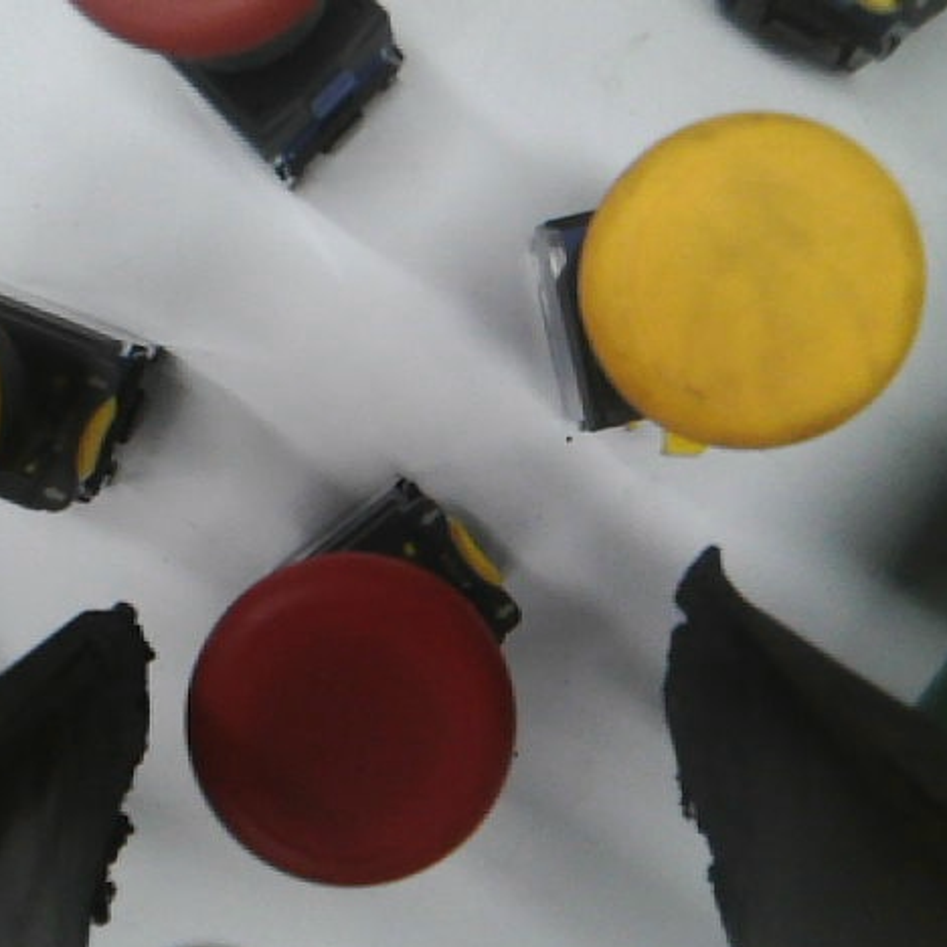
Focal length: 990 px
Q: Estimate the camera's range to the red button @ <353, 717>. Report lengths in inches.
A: Roughly 4.5 in from the viewpoint.
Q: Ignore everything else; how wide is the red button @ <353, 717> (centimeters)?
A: roughly 3.8 cm
